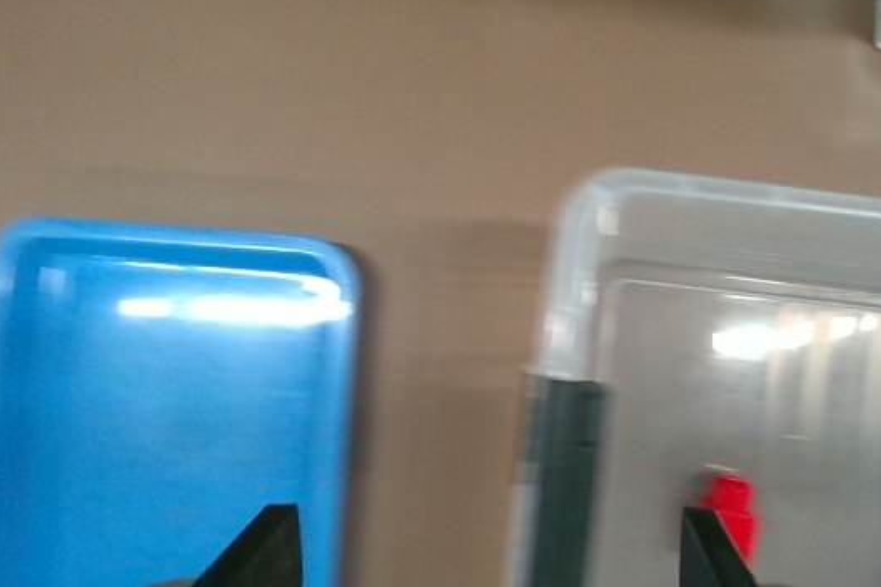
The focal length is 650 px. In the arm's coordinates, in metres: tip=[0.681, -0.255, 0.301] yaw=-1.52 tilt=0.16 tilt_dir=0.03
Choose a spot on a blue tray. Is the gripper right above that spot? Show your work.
Blue tray: at (176, 364)
Going straight down, the gripper lands at: (517, 418)
Gap right in the picture ≈ -0.250 m
Gap up in the picture ≈ 0.045 m
Picture right, in the arm's axes = (cos(yaw), sin(yaw)) = (cos(-1.52), sin(-1.52)) = (0.051, -0.999)
Picture up, in the arm's axes = (-sin(yaw), cos(yaw)) = (0.999, 0.051)
Move = gap right × picture right + gap up × picture up = -0.250 × (0.051, -0.999) + 0.045 × (0.999, 0.051) = (0.032, 0.252) m
Goal = tip + move = (0.681, -0.255) + (0.032, 0.252) = (0.713, -0.003) m
Length of the move = √(0.032² + 0.252²) = 0.254 m
Lined up (within 0.02 m)? 0.254 ≥ 0.02, so no
